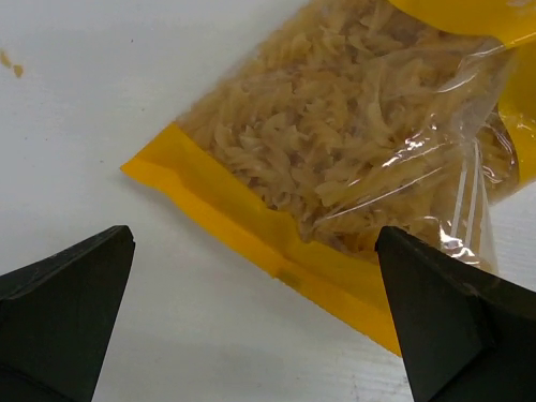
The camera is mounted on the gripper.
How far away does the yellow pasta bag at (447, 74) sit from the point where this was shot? 15.8cm
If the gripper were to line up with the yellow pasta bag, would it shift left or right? right
